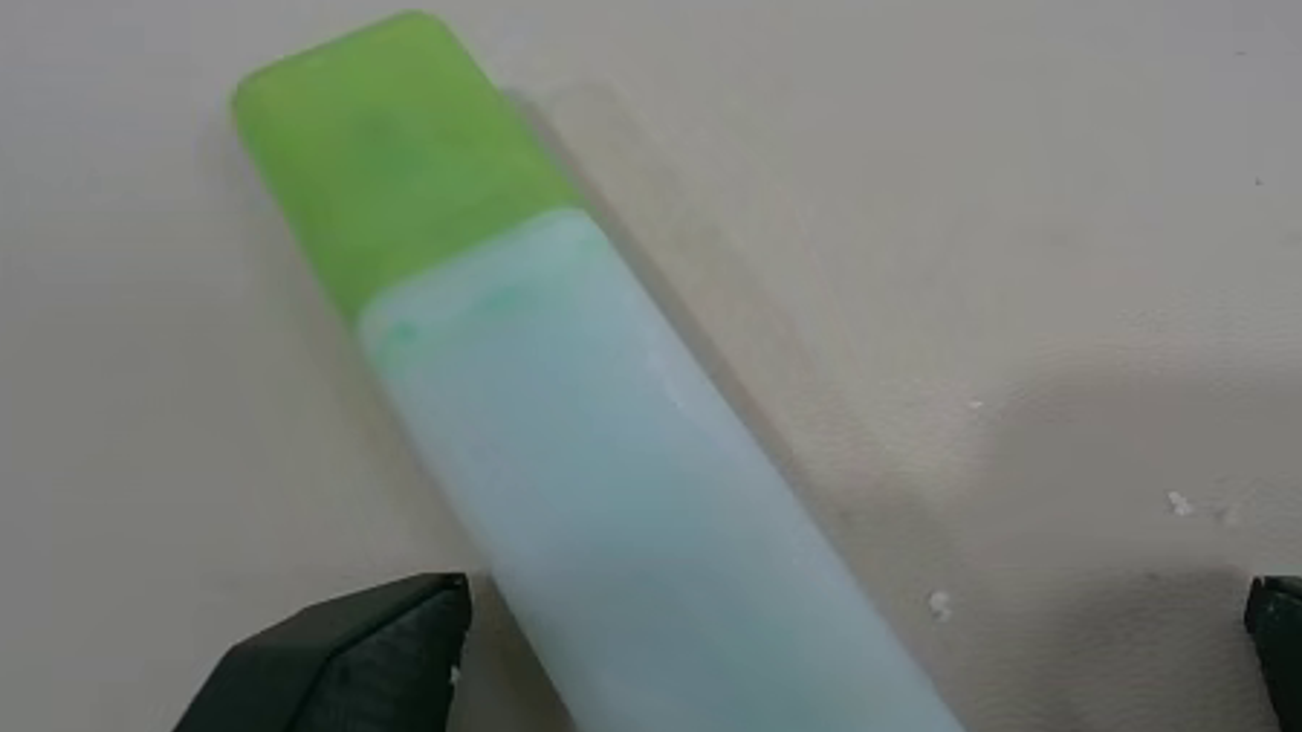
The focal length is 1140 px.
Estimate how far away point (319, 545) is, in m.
0.10
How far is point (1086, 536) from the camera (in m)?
0.11
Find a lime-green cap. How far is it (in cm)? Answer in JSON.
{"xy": [406, 157], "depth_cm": 10.6}
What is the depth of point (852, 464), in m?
0.11
